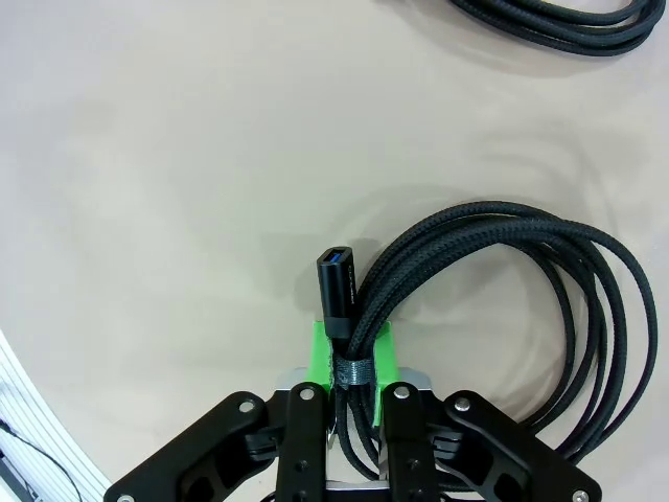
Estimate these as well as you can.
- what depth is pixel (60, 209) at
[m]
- Roughly 0.161 m
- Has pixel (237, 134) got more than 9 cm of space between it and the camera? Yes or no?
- Yes
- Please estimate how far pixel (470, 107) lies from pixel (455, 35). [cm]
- Roughly 3.1 cm
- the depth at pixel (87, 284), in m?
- Roughly 0.169 m
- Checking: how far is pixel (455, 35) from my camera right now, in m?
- Roughly 0.127 m
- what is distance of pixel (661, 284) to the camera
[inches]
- Roughly 5.4 in
